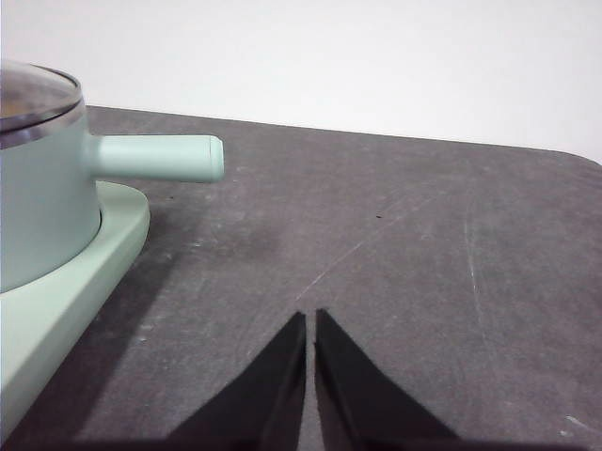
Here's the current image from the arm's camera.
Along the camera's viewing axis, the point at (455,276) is 384 mm out.
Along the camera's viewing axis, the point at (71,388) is 250 mm out.
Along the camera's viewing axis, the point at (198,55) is 681 mm out.
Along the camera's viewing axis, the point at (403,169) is 599 mm out.
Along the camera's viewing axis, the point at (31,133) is 217 mm out.
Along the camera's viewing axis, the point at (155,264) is 361 mm out.
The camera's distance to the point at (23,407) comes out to 200 mm.
